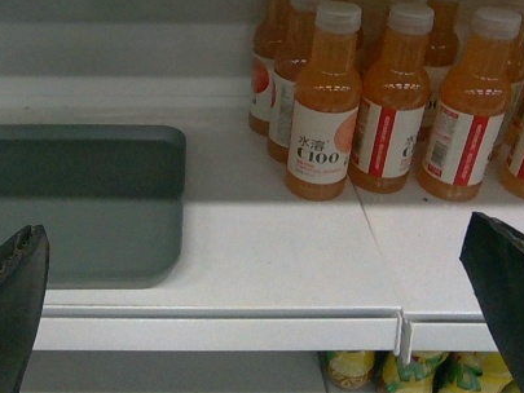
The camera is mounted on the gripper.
Does the tray sit on the left-hand side of the gripper in this picture? Answer yes or no.
Answer: yes
Suppose you drive the end effector forward by 500 millimetres. Would you still come up short of the tray? Answer yes or no.
Answer: no
